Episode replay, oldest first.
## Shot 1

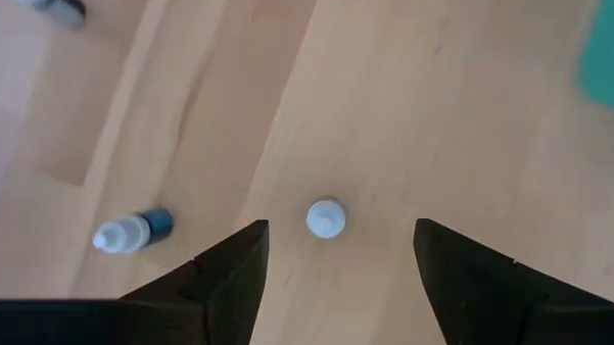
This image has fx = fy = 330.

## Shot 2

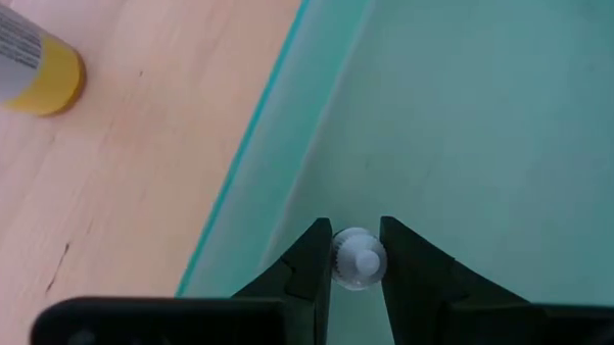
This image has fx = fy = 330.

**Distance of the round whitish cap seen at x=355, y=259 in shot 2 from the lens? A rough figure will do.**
84 mm.

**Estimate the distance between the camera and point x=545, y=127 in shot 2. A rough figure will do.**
128 mm.

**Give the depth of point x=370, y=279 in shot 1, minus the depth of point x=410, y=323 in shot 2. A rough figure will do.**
116 mm.

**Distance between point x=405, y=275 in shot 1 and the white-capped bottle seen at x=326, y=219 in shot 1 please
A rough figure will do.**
59 mm.

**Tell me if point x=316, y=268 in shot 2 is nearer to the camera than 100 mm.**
Yes.

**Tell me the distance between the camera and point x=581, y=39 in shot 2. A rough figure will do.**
131 mm.

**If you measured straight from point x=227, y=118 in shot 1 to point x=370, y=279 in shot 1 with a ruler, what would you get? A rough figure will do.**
119 mm.

